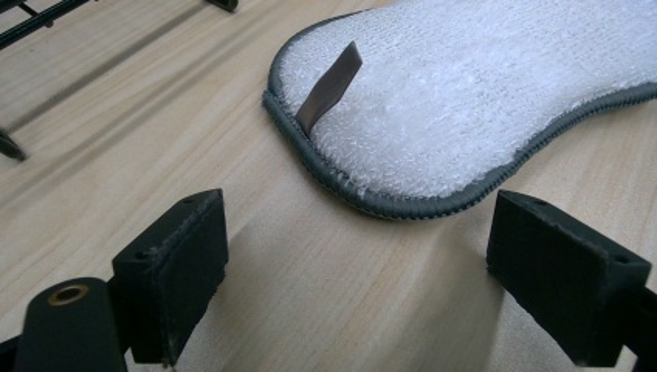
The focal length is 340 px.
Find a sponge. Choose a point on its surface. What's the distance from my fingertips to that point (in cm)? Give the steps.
Where the fingertips would meet: at (357, 208), depth ~ 11.4 cm
Sponge: at (487, 73), depth ~ 12.6 cm
Forward = object depth - fingertip depth = 12.6 - 11.4 = 1.2 cm
Right of the fingertips ~ 5.0 cm
Down from the fingertips ~ -5.0 cm
Straight-line distance = sqrt(forward**2 + right**2 + down**2) = sqrt(1.2**2 + 5.0**2 + (-5.0)**2) = 7.2 cm
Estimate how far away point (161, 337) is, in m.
0.06
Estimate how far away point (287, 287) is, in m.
0.10
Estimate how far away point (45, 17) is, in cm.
10.3
